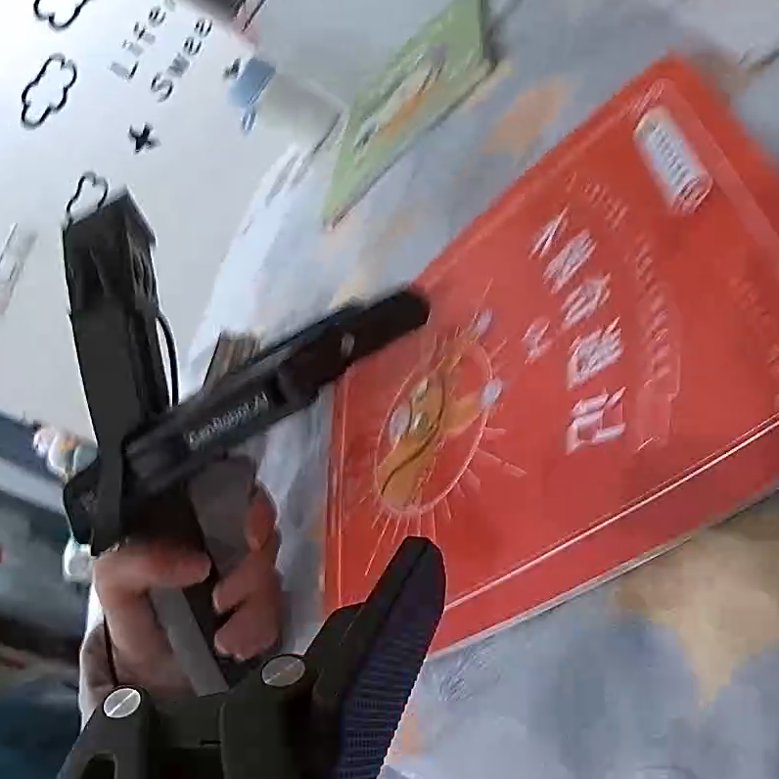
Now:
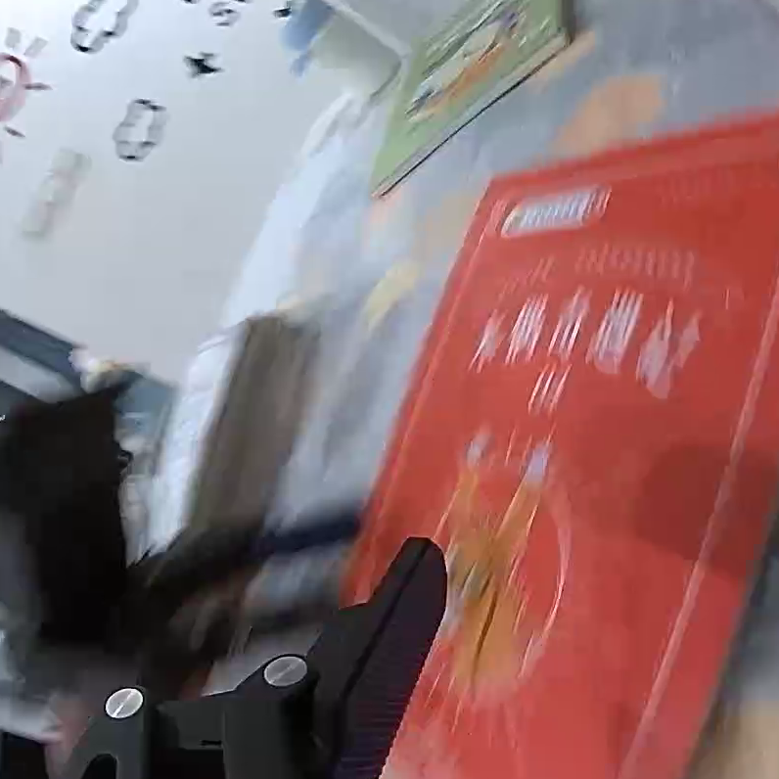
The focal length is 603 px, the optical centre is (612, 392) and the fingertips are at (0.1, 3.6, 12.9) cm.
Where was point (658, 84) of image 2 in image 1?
[564, 86]
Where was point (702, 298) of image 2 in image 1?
[601, 240]
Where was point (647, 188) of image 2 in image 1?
[557, 166]
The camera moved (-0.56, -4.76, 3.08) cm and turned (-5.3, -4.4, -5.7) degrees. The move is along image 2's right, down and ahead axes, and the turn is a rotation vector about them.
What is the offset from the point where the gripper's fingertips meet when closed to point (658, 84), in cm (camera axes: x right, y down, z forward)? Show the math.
Same point in image 1: (564, 86)
Lens distortion: too large to triangulate
Depth by eye ~ 21.8 cm
Right of the camera ~ 1.8 cm
Down from the camera ~ -12.3 cm
From the fingertips = (right, down, depth) - fingertips = (1.8, -12.3, 21.8) - (0.1, 3.6, 12.9) = (1.7, -15.9, 8.9) cm
Is that point where the fingertips would close? no
